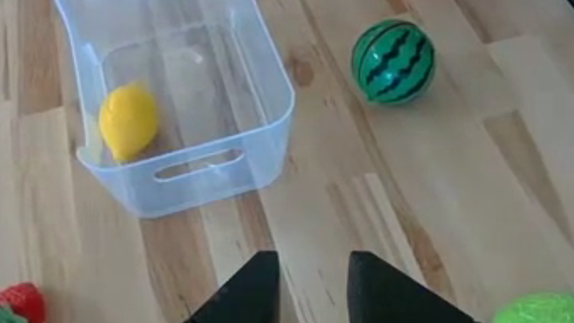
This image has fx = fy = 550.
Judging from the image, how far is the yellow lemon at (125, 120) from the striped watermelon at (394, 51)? 200 mm
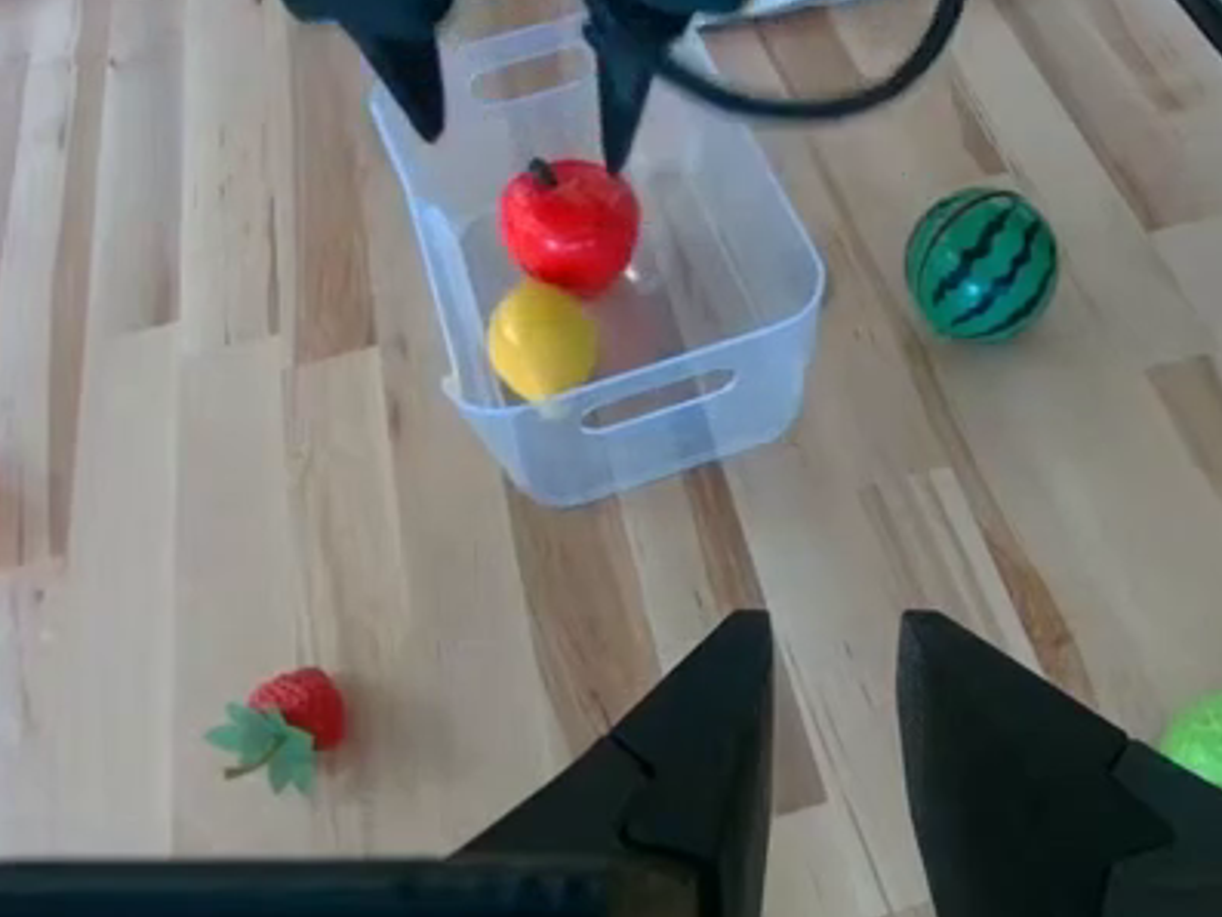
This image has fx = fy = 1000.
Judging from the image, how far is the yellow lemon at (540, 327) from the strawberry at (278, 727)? 171 mm
